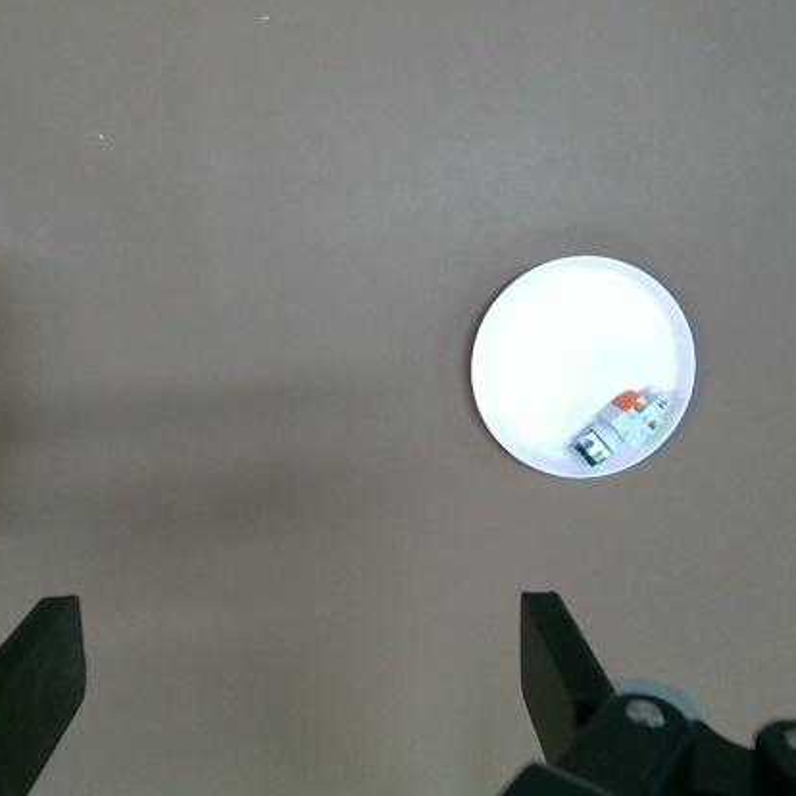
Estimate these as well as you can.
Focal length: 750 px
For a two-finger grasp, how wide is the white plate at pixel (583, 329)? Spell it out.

Nineteen centimetres

